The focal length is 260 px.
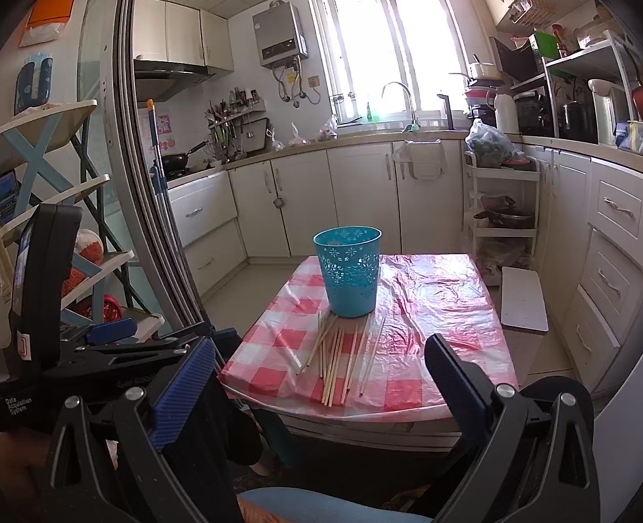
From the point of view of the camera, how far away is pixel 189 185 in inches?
50.20

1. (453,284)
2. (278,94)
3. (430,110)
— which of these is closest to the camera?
(453,284)

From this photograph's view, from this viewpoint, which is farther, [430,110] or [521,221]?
[430,110]

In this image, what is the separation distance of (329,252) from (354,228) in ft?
0.40

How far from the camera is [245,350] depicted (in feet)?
1.52

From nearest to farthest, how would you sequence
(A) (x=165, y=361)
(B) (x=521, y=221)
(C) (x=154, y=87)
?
(A) (x=165, y=361) → (B) (x=521, y=221) → (C) (x=154, y=87)

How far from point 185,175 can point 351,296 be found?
153.2 cm

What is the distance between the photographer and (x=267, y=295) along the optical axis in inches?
57.84

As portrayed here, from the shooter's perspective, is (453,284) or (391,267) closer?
(453,284)

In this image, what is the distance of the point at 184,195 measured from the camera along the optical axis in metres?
1.25

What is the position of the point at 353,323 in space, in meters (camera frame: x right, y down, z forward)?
(0.065, 0.123, 0.501)

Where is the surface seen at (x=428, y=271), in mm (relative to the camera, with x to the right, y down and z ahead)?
(274, 25, 624)

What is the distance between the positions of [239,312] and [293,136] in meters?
1.36

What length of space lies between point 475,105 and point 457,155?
510 mm

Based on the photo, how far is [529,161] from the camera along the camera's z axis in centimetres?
81.4

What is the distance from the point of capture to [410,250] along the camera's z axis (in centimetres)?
145.0

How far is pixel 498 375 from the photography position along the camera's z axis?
0.29 meters

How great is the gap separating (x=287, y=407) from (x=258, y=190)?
1.46m

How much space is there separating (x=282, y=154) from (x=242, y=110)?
0.78 metres

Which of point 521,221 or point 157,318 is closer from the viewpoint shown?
point 157,318

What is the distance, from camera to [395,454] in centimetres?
54.1

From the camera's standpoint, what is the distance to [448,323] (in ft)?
1.44

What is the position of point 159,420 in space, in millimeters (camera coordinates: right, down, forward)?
(-51, 50, 58)
